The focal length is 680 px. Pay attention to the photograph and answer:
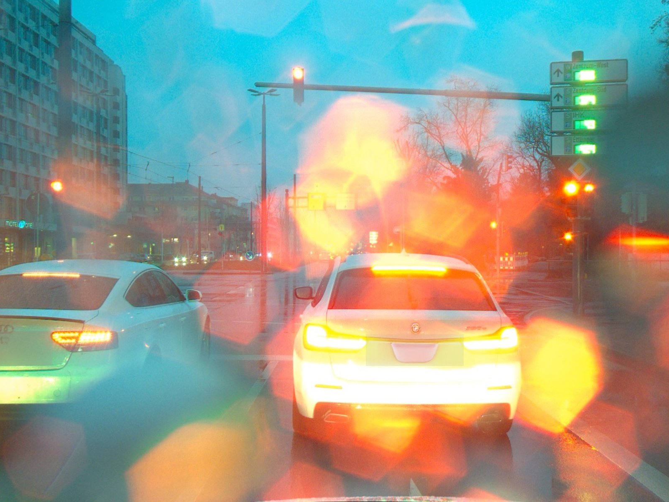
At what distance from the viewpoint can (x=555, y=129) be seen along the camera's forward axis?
53.0 ft

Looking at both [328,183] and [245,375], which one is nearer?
[245,375]

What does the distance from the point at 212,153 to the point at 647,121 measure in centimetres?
3682

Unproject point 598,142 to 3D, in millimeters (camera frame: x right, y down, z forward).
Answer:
(6353, -2490, 15966)

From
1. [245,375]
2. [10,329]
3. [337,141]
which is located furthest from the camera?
[337,141]

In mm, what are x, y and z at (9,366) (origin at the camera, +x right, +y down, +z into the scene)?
(-2386, 809, 5078)

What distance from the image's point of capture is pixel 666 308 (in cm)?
1580

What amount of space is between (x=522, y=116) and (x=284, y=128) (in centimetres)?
5369

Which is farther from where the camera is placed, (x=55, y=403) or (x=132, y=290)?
(x=132, y=290)

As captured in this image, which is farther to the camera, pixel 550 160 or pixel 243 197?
pixel 243 197

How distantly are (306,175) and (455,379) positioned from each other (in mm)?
64937

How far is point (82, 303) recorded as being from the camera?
17.2ft

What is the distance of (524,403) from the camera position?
4786 millimetres

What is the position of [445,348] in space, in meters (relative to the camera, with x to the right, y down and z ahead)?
(0.80, 0.67, 4.83)

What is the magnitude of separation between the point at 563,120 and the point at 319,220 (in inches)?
2118

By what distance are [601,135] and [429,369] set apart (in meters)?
13.0

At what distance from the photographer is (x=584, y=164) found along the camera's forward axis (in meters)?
16.2

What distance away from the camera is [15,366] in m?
5.09

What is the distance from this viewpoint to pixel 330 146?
68800 mm

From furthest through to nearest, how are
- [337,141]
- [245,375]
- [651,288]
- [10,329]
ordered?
[337,141] → [651,288] → [10,329] → [245,375]

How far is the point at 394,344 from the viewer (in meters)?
4.81

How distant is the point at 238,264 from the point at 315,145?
1060 inches

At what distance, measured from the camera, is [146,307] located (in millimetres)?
5811
